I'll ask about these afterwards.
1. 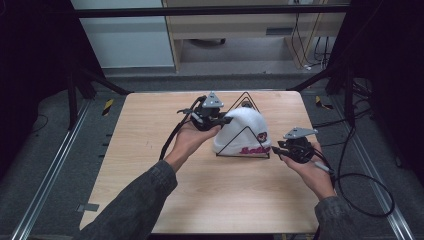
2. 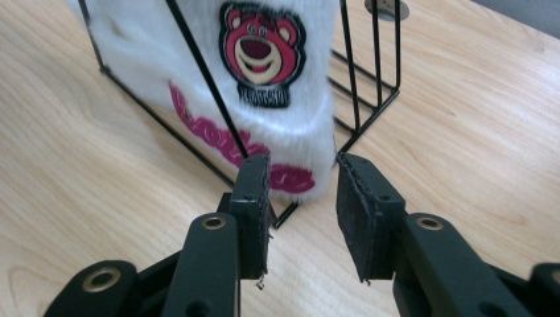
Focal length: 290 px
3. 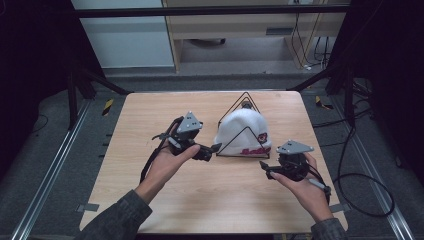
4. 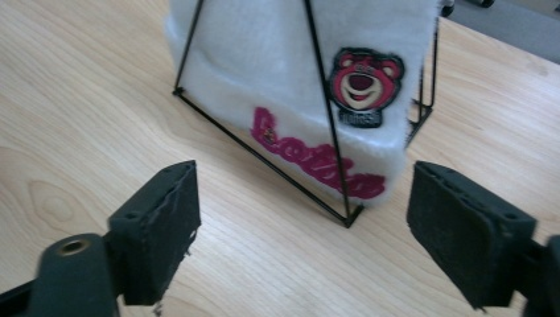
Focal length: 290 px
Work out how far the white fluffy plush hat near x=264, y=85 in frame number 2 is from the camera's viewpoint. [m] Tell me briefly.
Approximately 0.122m.
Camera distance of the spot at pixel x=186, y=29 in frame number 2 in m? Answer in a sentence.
The depth is 0.104m.
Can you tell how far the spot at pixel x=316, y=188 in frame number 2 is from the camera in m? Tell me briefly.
Roughly 0.166m from the viewpoint.
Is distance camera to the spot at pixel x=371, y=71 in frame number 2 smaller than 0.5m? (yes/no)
Yes.
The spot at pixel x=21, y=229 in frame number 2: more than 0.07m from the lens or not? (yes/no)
Yes.
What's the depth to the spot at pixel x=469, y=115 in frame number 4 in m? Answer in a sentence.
The camera is 0.286m from the spot at pixel x=469, y=115 in frame number 4.
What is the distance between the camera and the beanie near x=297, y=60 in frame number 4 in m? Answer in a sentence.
The depth is 0.158m.
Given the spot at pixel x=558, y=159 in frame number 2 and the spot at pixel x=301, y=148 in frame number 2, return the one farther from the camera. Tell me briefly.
The spot at pixel x=558, y=159 in frame number 2, I'd say.
